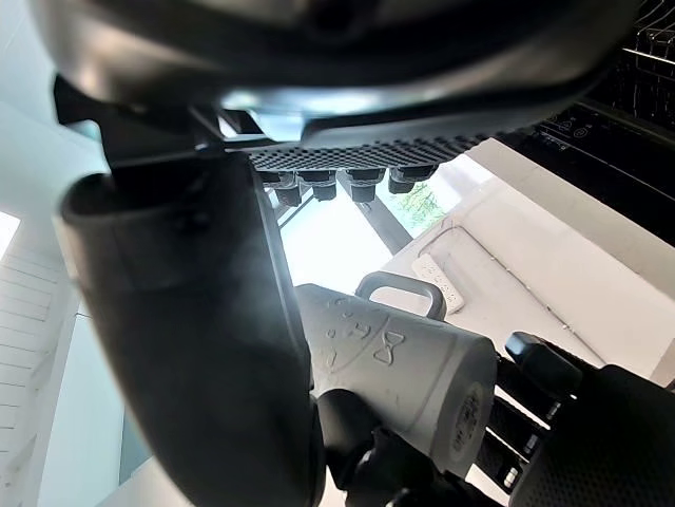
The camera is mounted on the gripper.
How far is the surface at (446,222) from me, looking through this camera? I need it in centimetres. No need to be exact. The surface at (446,222) sits about 113 centimetres away.
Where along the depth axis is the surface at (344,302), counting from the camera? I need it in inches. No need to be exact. It's 6 inches away.
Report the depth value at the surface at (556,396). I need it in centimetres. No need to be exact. That's 15 centimetres.
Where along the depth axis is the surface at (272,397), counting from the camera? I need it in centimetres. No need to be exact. Estimated at 6 centimetres.
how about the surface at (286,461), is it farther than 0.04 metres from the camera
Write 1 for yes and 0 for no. 1
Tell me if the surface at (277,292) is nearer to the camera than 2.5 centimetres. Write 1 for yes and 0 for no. 0
